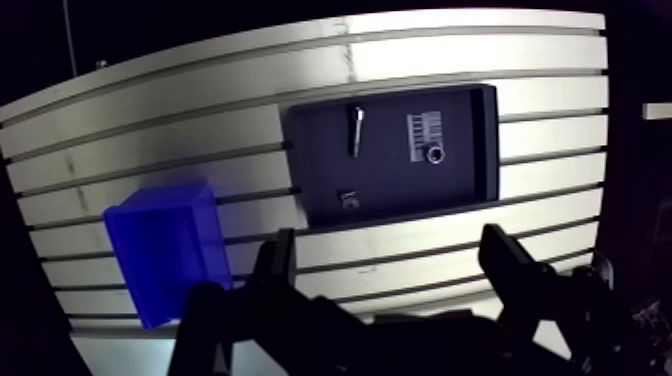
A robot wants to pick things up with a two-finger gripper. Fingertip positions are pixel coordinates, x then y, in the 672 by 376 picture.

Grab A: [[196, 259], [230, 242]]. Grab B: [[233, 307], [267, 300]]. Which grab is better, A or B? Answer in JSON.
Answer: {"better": "A", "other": "misses"}

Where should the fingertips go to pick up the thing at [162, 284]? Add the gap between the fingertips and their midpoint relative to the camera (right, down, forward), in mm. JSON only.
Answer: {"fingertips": [[152, 174], [160, 218]], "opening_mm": 48, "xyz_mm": [-167, 5, 364]}

